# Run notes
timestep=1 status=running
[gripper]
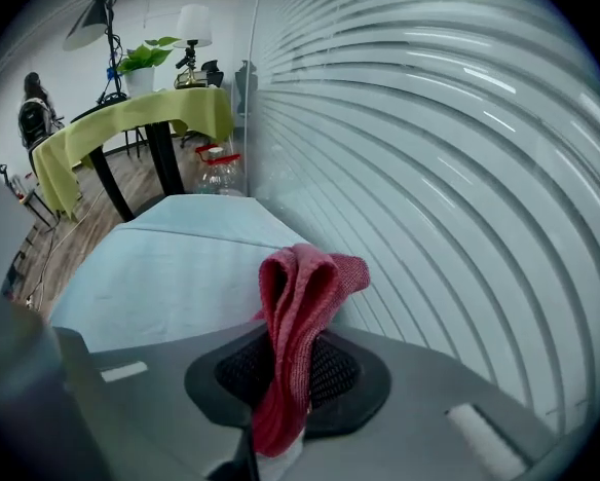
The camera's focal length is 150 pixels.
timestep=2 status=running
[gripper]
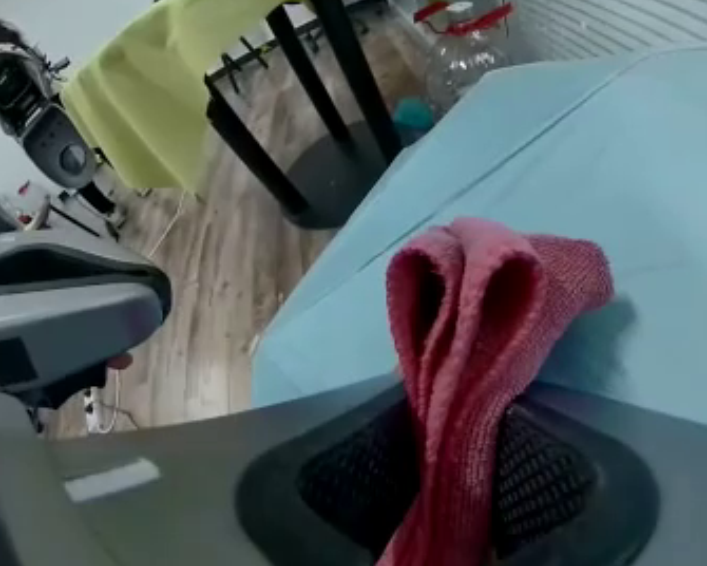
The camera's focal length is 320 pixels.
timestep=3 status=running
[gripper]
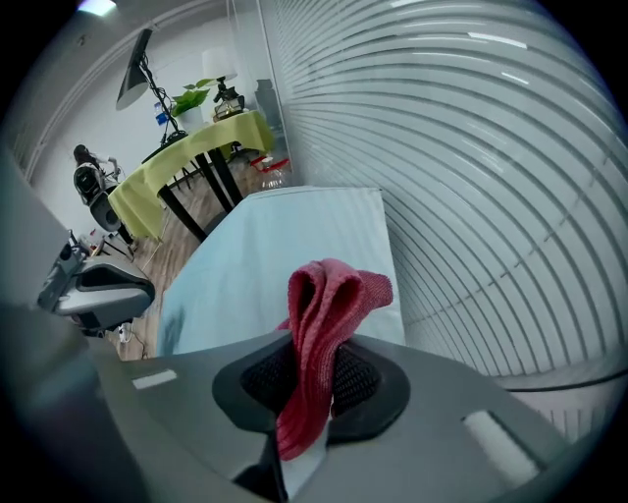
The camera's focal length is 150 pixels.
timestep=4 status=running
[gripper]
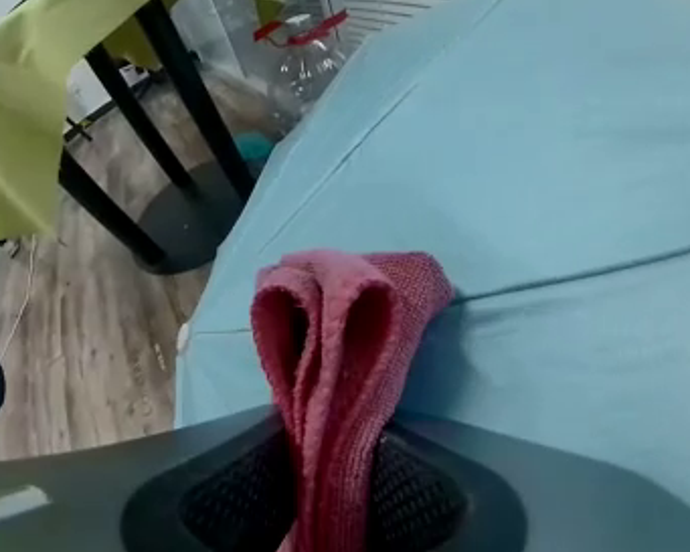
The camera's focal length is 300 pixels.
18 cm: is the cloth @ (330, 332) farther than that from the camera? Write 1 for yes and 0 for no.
0
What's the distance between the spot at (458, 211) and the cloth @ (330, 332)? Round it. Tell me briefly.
~8 cm
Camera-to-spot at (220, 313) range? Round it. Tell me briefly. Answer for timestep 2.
It's roughly 117 cm from the lens.
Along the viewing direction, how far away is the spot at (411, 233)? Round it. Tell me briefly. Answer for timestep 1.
It's 12 cm away.
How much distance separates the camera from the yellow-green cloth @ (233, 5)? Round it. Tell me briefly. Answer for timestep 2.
Depth: 35 cm.
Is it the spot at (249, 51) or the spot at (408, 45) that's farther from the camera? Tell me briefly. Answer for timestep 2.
The spot at (249, 51) is the farther one.
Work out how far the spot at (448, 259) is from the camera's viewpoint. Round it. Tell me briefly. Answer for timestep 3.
Approximately 18 cm.
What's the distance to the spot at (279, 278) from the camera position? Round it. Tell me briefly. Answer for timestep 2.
About 111 cm.
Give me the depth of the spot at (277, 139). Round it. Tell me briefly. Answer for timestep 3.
Looks like 82 cm.
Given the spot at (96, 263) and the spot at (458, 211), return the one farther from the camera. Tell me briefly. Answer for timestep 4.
The spot at (96, 263) is deeper.
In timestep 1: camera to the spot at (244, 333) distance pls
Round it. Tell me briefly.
8 cm from the camera.
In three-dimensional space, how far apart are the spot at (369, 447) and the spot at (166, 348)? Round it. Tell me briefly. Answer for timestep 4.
Roughly 90 cm.
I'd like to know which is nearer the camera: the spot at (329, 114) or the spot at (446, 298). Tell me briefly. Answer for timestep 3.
The spot at (446, 298) is in front.
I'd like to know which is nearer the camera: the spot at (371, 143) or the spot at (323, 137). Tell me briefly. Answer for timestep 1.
The spot at (371, 143) sits closer.
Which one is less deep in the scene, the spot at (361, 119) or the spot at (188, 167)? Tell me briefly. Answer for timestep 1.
That would be the spot at (361, 119).
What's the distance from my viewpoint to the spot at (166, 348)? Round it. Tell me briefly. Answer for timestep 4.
Maybe 80 cm.
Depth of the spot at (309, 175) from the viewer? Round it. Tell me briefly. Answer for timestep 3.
It's 68 cm away.
